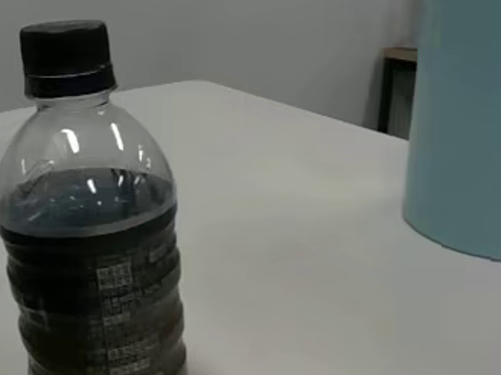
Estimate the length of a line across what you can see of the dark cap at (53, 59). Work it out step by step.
Real span ≈ 2.8 cm
Edges: (23, 63), (108, 54)
Span in pixels = √((108 - 23)² + (63 - 54)²) = 85 px
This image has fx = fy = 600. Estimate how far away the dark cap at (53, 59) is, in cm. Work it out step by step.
Depth = focal length · real span / span in pixels = 600 · 2.8 / 85 = 19.8 cm
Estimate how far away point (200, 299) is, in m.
0.39
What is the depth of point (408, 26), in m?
1.88
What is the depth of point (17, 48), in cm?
133.2
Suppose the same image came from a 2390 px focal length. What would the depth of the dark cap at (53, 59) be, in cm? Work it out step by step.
Depth = focal length · real span / span in pixels = 2390 · 2.8 / 85 = 78.7 cm
